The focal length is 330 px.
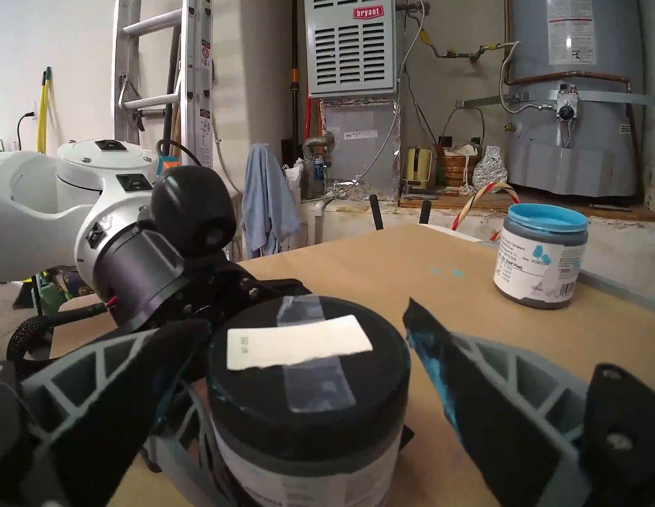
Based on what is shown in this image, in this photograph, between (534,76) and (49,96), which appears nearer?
(534,76)

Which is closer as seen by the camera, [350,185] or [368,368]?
[368,368]

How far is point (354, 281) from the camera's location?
1.095 feet

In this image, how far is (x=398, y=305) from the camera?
292 mm

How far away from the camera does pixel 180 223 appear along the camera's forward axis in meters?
0.125

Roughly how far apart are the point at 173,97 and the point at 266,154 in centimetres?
39.2

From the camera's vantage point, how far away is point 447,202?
4.439ft

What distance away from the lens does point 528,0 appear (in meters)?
1.150

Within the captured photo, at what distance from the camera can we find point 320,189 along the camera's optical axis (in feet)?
5.171

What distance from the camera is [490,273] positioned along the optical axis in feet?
1.119

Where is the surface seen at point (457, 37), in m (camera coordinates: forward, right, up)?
(1.619, 0.722, 1.170)

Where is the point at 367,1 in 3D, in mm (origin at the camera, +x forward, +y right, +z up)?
(1105, 160, 947)

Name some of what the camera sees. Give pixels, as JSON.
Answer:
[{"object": "lid", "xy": [311, 383]}]

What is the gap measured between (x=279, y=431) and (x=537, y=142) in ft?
5.253

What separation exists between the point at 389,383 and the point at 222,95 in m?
1.510

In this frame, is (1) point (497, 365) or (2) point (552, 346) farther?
(2) point (552, 346)

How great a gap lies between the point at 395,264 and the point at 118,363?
0.324 meters

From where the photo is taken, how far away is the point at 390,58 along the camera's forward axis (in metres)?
1.164
